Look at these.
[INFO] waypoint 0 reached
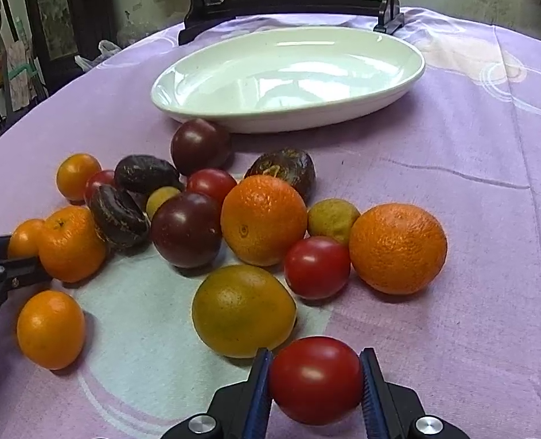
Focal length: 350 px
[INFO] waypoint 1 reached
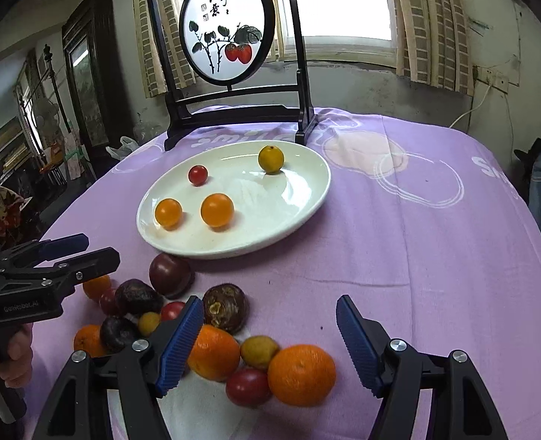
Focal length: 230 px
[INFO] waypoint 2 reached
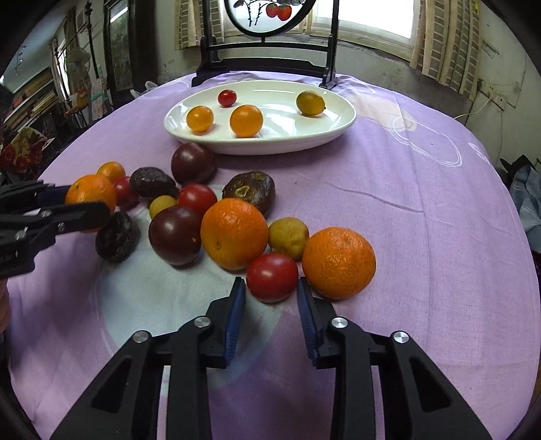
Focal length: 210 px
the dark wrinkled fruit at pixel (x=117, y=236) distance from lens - 12.6 cm
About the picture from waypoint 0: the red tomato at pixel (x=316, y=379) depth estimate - 9.0 cm
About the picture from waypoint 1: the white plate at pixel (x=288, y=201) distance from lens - 28.2 cm
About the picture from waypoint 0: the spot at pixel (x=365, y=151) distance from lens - 24.0 cm
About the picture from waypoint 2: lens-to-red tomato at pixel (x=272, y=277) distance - 10.9 cm
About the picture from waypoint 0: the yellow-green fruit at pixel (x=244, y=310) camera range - 12.6 cm
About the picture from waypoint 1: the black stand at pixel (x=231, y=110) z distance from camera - 50.5 cm
